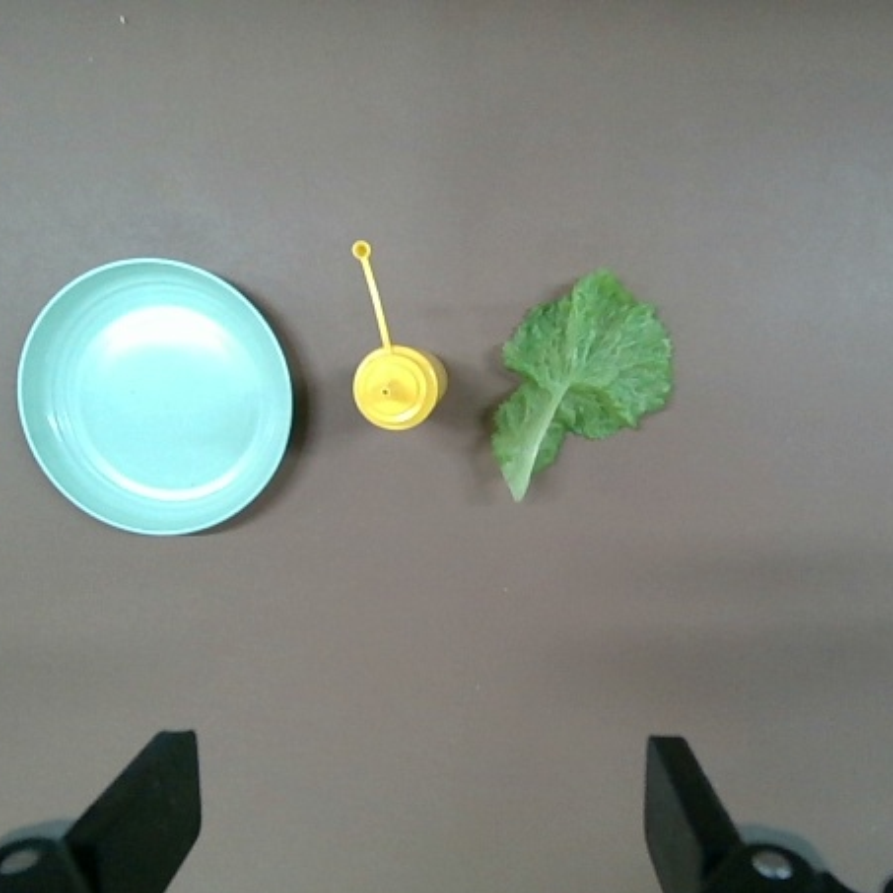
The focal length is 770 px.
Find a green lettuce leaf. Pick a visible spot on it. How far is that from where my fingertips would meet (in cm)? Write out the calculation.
Where the fingertips would meet: at (430, 754), depth: about 16.4 cm
Green lettuce leaf: at (590, 353), depth: about 54.7 cm
Forward = object depth - fingertip depth = 54.7 - 16.4 = 38.3 cm
Right of the fingertips: about 9.0 cm
Down from the fingertips: about -14.8 cm
Distance = sqrt(forward^2 + right^2 + down^2) = sqrt(38.3^2 + 9.0^2 + (-14.8)^2) = 42.0 cm
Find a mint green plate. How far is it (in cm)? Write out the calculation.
Position in the image: (152, 369)
Edge pixels: (154, 259), (154, 533)
Apparent size = 533 - 259 = 274 px
True size: about 19.7 cm
Distance = focal length * true size / apparent size = 770 * 19.7 / 274 = 55.4 cm
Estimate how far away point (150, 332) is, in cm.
55.9
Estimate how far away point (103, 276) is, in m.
0.537
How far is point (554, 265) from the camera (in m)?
0.557
